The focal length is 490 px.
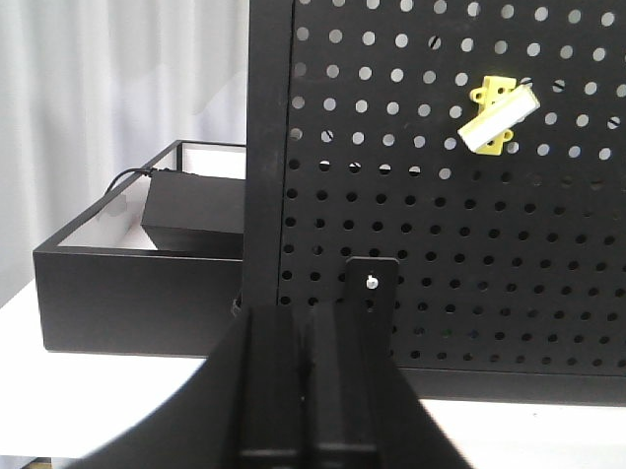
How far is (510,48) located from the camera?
23.2 cm

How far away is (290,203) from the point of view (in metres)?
0.26

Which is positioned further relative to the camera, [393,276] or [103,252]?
[103,252]

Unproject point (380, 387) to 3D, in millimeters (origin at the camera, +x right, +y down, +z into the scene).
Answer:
(11, 25, 80)

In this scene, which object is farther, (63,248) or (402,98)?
(63,248)

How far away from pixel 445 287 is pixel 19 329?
287 mm

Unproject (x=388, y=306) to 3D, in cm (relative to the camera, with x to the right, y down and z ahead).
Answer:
(4.3, 4.1, 27.8)

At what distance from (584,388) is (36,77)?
3.171 feet

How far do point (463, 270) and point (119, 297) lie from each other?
20.9 cm

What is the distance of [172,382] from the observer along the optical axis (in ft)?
1.00

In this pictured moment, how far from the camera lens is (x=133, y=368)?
1.031 feet

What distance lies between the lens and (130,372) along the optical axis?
310mm

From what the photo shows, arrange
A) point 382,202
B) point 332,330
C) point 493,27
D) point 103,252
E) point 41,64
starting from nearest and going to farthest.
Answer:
1. point 332,330
2. point 493,27
3. point 382,202
4. point 103,252
5. point 41,64

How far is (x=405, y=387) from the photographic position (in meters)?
0.08

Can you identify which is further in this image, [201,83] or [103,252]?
[201,83]

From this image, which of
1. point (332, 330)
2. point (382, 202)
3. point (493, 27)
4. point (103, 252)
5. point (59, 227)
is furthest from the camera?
point (59, 227)

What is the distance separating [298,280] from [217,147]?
1.491 feet

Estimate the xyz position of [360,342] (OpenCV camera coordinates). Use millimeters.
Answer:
(9, 20, 93)

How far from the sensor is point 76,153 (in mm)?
973

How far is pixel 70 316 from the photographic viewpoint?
12.20 inches

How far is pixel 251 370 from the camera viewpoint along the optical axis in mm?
85

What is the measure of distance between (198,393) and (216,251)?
25.2 cm

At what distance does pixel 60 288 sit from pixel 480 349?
258 millimetres
